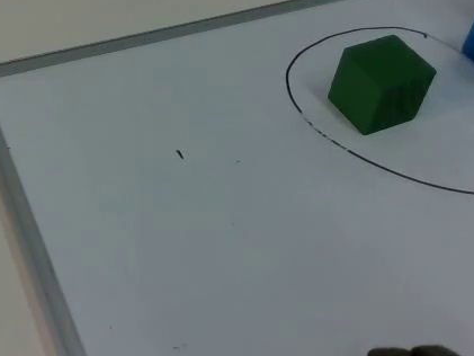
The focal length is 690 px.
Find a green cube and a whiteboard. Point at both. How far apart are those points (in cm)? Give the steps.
Green cube: at (381, 83), depth ≈ 50.8 cm
Whiteboard: at (229, 243), depth ≈ 47.1 cm
Gap across the image ≈ 16.3 cm
Depth gap = 50.8 - 47.1 = 3.7 cm
Distance = sqrt(gap across the image^2 + depth gap^2) = sqrt(16.3^2 + 3.7^2) = 16.7 cm
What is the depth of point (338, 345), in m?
0.42
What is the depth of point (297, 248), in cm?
47.1
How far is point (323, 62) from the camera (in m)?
0.60
